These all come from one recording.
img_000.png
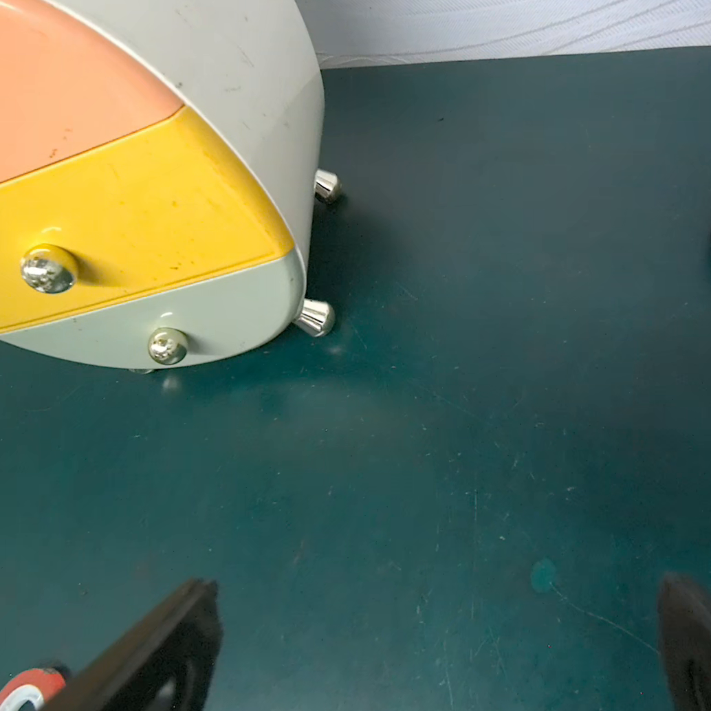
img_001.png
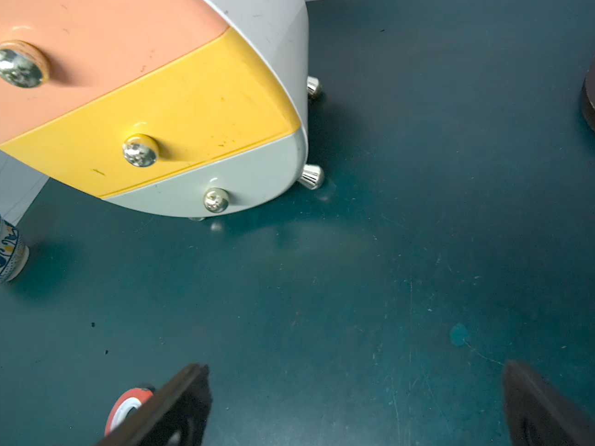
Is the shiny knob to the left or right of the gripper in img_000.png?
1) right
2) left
2) left
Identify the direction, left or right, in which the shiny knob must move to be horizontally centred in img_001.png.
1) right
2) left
1) right
